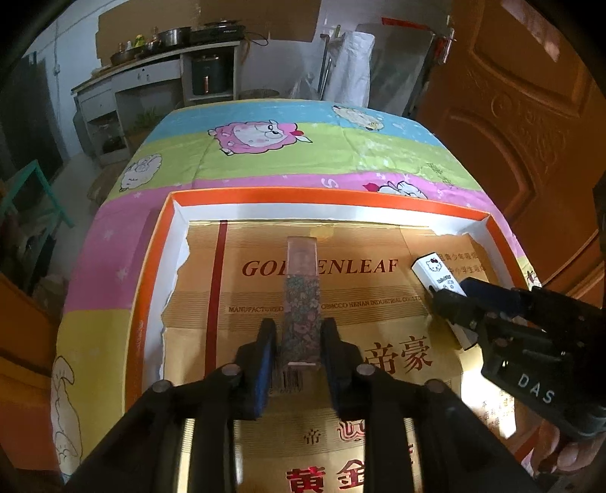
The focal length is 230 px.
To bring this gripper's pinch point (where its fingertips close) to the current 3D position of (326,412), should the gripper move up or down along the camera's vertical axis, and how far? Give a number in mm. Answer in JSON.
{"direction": "down", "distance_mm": 44}

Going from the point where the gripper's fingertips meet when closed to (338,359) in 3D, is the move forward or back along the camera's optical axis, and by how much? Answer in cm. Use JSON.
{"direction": "back", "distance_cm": 4.6}

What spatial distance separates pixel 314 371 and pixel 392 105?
141.0 centimetres

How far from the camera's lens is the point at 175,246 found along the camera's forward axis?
0.148 metres

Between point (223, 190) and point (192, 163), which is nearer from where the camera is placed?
point (223, 190)

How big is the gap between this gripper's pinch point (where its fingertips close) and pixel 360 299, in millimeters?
44

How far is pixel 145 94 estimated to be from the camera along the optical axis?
105.4 cm

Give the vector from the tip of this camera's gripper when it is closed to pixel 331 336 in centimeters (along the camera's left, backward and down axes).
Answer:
(-1.4, 3.0, -0.3)

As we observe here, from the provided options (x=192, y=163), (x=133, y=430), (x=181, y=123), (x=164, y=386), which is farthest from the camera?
(x=181, y=123)

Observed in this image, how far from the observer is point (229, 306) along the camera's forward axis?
134mm

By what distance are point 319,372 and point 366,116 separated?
42.7 centimetres

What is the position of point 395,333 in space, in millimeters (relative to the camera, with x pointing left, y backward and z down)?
(-60, -133, 43)

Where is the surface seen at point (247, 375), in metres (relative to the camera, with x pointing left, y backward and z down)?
(0.019, -0.075, 0.039)

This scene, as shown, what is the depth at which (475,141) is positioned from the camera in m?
0.498

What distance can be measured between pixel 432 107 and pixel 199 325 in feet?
3.453

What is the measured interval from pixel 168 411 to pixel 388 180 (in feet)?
0.870

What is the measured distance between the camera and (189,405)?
6.1cm

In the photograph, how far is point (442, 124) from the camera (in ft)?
2.096

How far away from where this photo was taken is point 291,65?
4.133 feet

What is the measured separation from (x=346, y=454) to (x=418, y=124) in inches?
22.76

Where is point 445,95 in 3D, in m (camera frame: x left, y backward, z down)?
(-0.548, -0.571, -0.642)

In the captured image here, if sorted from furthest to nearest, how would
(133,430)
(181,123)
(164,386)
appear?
(181,123) > (164,386) > (133,430)

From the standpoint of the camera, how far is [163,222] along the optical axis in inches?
5.20

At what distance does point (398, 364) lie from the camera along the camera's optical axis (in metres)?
0.122

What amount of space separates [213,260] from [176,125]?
0.937 ft

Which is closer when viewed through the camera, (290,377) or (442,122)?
(290,377)

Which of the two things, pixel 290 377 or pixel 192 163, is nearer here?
pixel 290 377
